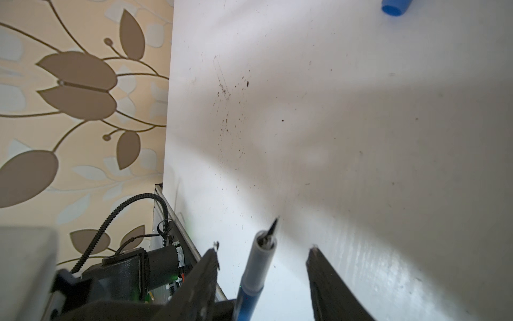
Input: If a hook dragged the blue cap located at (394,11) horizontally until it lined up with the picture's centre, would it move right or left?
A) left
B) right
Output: A)
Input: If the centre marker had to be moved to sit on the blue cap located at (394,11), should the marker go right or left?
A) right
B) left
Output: A)
